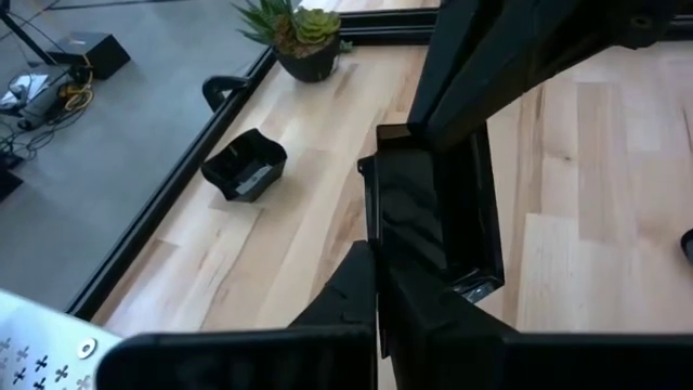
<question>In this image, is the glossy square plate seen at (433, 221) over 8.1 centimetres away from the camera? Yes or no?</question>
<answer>Yes</answer>
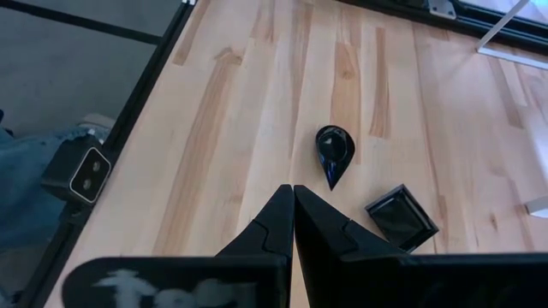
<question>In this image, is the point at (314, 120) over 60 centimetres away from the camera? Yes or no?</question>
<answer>No</answer>
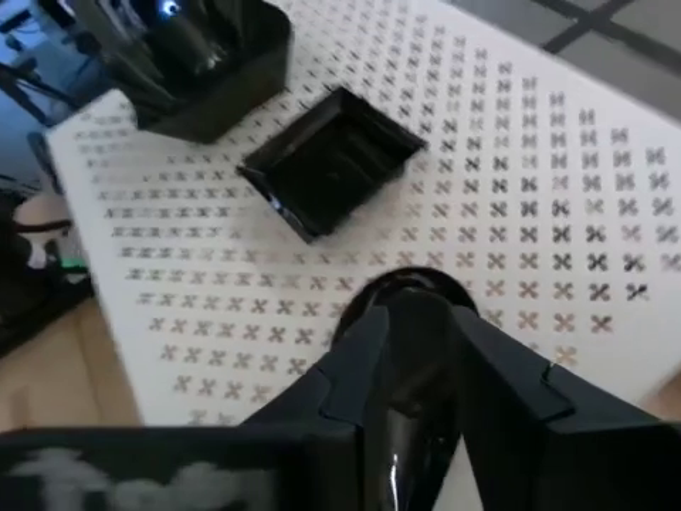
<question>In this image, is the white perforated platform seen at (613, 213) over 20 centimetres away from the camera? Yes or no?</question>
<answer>No</answer>
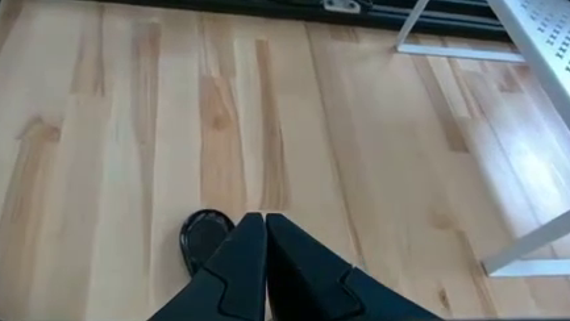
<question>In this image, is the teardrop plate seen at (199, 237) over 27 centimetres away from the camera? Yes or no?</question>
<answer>Yes</answer>
